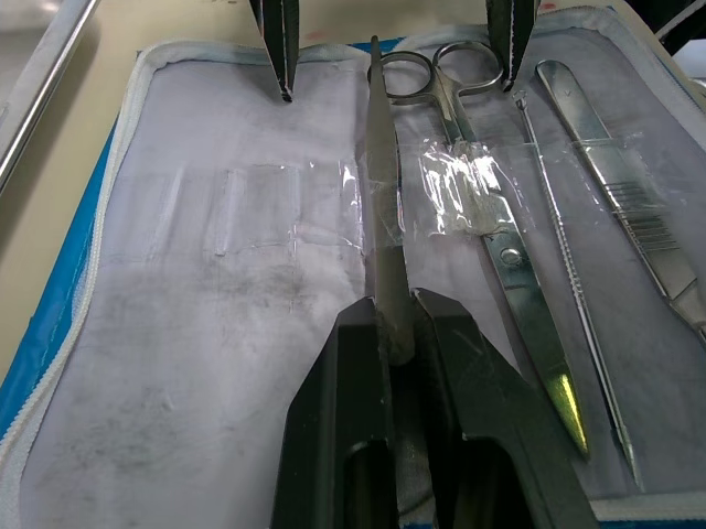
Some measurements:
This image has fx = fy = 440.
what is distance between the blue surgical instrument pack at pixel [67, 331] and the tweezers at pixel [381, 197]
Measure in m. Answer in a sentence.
The straight-line distance between the blue surgical instrument pack at pixel [67, 331] and the tweezers at pixel [381, 197] is 0.086 m.
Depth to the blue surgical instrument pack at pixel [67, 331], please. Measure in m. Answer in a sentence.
The distance from the camera to the blue surgical instrument pack at pixel [67, 331] is 0.104 m.
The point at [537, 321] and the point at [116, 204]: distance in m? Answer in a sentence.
The distance of the point at [537, 321] from the point at [116, 204] is about 0.117 m.
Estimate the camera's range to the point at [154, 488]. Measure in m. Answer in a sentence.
The distance from the camera to the point at [154, 488] is 0.084 m.
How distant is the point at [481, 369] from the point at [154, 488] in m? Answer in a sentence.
The vector from the point at [154, 488] to the point at [481, 369] has a length of 0.067 m.
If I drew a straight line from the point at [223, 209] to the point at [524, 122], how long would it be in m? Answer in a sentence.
The segment joining the point at [223, 209] and the point at [524, 122] has a length of 0.094 m.
